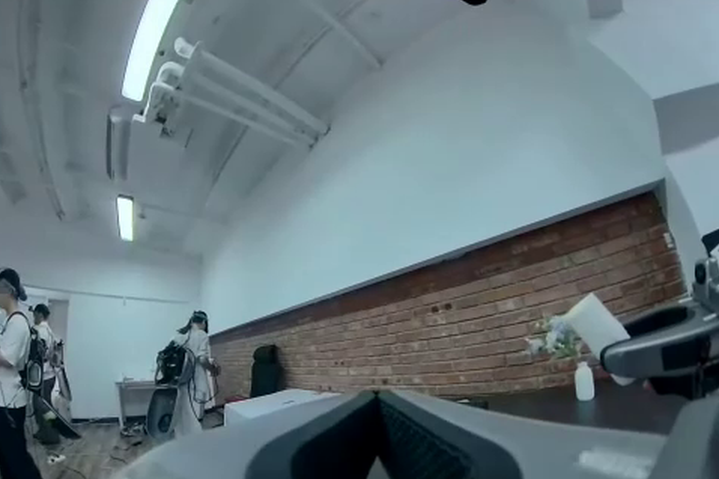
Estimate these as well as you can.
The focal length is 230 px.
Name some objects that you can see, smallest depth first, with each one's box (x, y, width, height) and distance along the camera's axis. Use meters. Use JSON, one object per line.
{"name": "flower bouquet", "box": [528, 316, 53, 42], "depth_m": 0.580}
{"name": "white table", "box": [224, 389, 114, 36], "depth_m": 1.129}
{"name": "black office chair", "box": [250, 345, 34, 53], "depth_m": 1.860}

